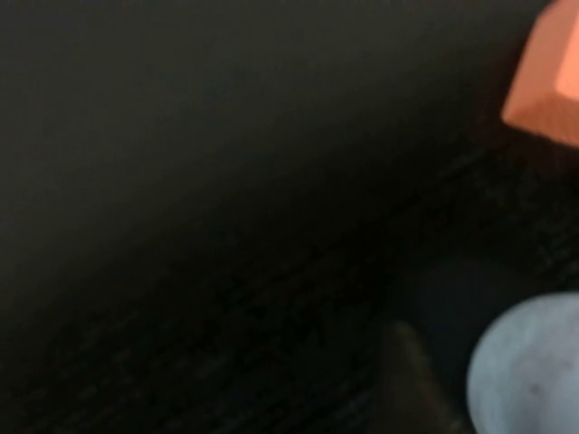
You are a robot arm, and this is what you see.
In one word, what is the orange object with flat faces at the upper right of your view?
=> Block
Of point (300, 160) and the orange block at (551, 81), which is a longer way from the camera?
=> point (300, 160)
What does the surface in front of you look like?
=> It is a very dark, nearly black surface with faint streaks.
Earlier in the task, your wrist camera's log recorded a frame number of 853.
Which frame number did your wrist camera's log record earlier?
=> The log recorded frame number 853.
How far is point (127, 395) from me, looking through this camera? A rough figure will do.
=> around 18 cm
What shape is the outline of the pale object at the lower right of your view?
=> Rounded, like a circle
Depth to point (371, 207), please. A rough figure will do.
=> around 19 cm
